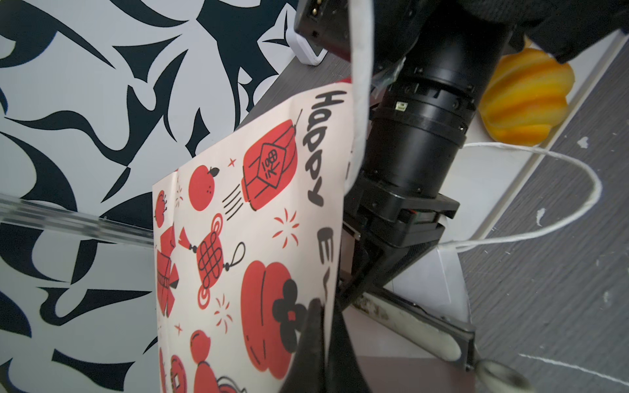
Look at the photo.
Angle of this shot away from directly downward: 40°
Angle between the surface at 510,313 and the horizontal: 0°
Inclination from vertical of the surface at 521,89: 56°
